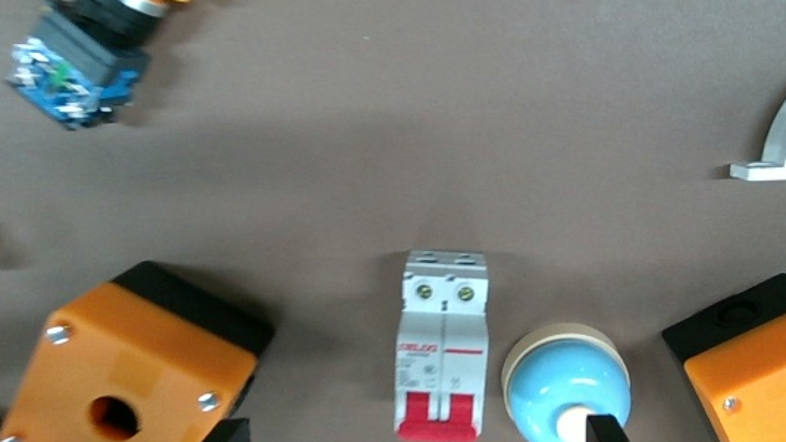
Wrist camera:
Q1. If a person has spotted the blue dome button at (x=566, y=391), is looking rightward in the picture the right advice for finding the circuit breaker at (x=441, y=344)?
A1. no

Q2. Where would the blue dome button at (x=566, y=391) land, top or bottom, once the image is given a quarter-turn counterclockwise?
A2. top

